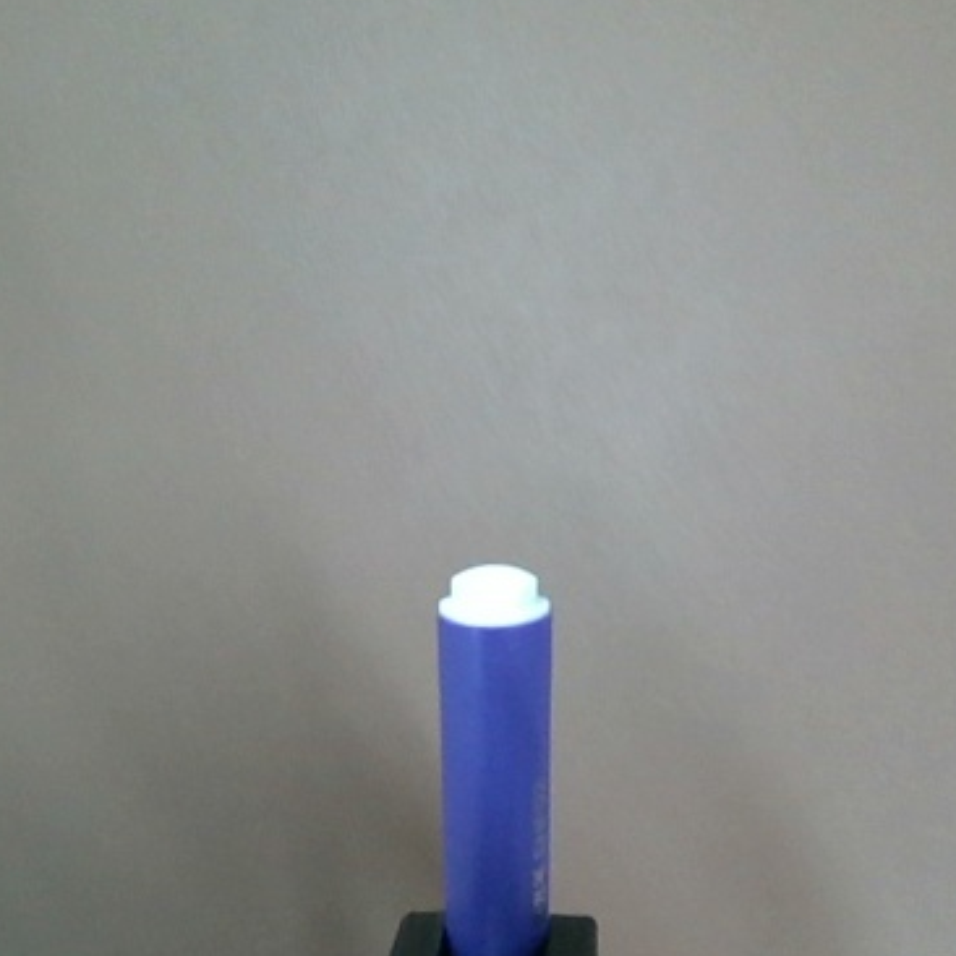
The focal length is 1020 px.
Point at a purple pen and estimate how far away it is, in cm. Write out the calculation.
Location: (494, 617)
Edges: (447, 888), (547, 888)
Span in the image = 547 - 447 = 100 px
Actual span ≈ 1.4 cm
Distance from the camera = focal length × actual span / span in the image = 1020 × 1.4 / 100 = 14.3 cm
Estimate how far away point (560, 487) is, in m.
0.337
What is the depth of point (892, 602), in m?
0.353
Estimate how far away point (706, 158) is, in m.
0.332
